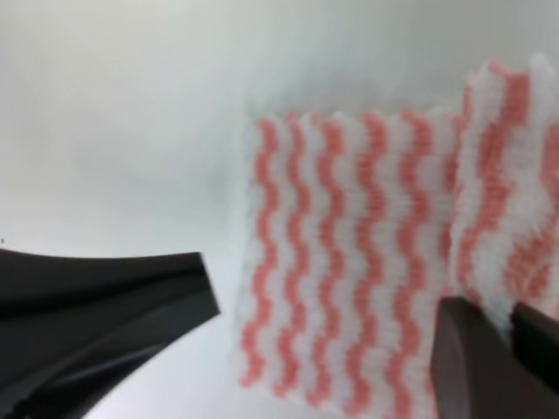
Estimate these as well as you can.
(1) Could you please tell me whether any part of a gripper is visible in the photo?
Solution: Yes, it is.
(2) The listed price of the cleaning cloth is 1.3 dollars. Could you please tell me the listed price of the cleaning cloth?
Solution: 1.3 dollars.
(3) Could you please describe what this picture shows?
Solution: A blurry close-up shows dark gripper fingers near a piece of white fabric with wavy pinkish-red stripes, with similar striped fabric raised at the right, over a pale surface.
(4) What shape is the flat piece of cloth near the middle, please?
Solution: Roughly rectangular.
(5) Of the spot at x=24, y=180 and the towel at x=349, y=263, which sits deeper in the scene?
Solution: spot at x=24, y=180
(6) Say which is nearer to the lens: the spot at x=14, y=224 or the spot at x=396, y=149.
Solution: spot at x=396, y=149
